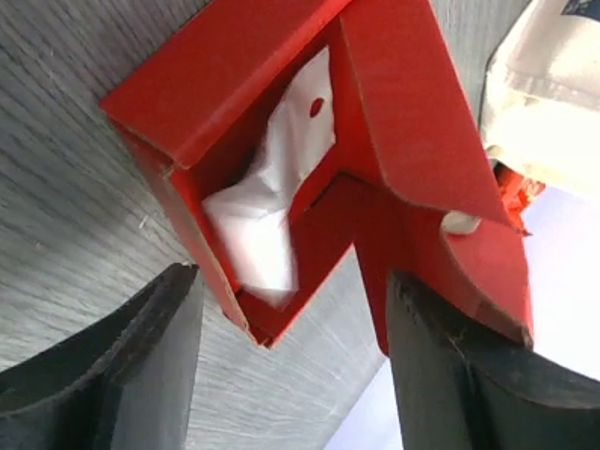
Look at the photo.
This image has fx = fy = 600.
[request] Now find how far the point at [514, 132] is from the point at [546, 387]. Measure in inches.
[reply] Close to 14.8 inches.
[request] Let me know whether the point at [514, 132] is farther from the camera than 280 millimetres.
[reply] yes
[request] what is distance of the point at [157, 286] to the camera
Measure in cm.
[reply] Approximately 13.1 centimetres.
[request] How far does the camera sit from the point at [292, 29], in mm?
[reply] 123 millimetres or so.
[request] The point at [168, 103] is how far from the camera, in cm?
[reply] The point at [168, 103] sits about 11.8 centimetres away.
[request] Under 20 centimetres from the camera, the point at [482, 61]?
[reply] no
